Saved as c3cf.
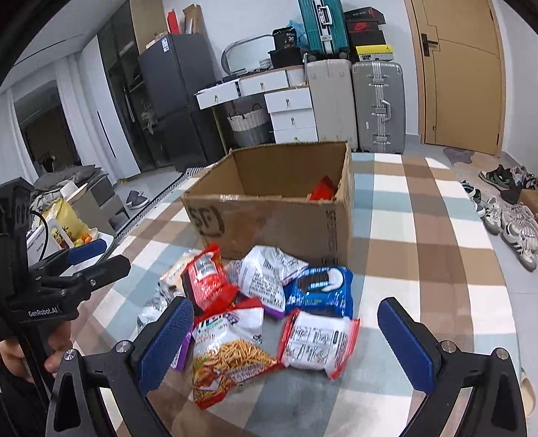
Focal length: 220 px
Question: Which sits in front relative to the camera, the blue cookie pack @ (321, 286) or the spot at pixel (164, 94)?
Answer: The blue cookie pack @ (321, 286)

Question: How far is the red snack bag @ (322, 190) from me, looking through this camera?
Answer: About 27.1 cm

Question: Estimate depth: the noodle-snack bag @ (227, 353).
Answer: About 16.0 cm

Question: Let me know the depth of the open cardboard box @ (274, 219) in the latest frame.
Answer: About 24.5 cm

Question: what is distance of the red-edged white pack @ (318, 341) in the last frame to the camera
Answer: About 17.8 cm

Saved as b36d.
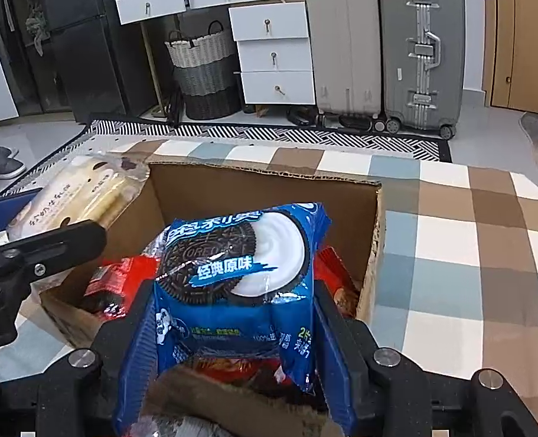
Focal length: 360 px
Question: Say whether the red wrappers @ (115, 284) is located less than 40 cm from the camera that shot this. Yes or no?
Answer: Yes

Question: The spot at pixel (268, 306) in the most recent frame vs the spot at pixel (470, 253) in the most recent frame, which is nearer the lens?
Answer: The spot at pixel (268, 306) in the most recent frame

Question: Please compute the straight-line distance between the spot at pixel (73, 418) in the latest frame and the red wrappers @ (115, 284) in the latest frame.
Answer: About 17.4 cm

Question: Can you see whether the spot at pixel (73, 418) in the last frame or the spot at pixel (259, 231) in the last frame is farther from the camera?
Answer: The spot at pixel (259, 231) in the last frame

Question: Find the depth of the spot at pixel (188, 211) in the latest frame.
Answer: About 33.8 cm

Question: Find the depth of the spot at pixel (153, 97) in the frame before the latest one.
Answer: About 207.5 cm

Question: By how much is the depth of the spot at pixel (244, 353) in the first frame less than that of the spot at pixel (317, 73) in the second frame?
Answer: 156.9 cm

